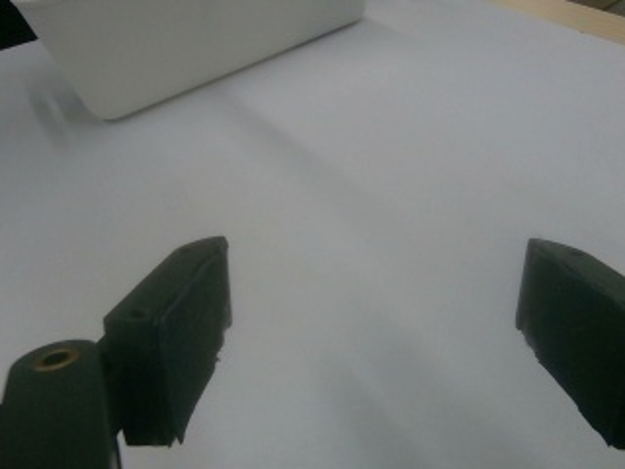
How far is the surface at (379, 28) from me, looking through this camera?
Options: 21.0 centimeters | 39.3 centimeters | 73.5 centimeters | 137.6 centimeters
39.3 centimeters
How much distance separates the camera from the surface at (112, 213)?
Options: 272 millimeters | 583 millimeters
272 millimeters
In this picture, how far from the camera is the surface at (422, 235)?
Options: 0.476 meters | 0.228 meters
0.228 meters
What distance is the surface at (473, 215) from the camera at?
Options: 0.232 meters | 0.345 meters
0.232 meters
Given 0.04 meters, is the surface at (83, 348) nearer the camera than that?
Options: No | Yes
No
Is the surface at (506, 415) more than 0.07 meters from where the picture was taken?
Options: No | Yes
Yes
